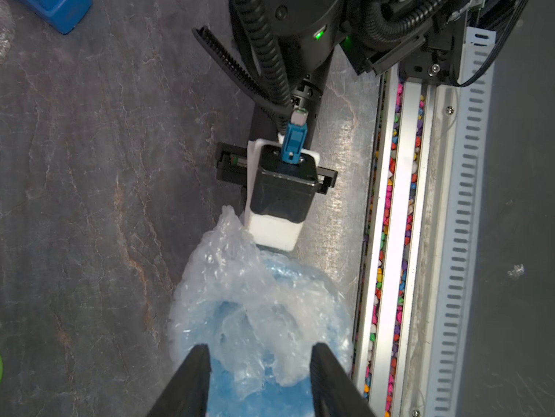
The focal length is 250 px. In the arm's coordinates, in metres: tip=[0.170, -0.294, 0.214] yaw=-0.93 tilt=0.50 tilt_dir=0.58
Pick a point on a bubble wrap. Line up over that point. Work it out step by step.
Bubble wrap: pixel (234, 279)
Where the gripper would land: (249, 269)
Error right in the image: about -0.009 m
Error up in the image: about 0.023 m, after correcting for the viewing angle (in raw pixels, the point is below the landing spot)
Image right, in the arm's axes = (cos(yaw), sin(yaw)) = (cos(-0.93), sin(-0.93)) = (0.598, -0.802)
Image up, in the arm's axes = (-sin(yaw), cos(yaw)) = (0.802, 0.598)
Move = error right * image right + error up * image up = -0.009 * (0.598, -0.802) + 0.023 * (0.802, 0.598) = (0.013, 0.021) m
Goal = tip + move = (0.170, -0.294) + (0.013, 0.021) = (0.183, -0.273) m
Length of the move = sqrt(0.013^2 + 0.021^2) = 0.025 m
Lined up before the move (within 0.02 m)? 0.025 >= 0.02, so no
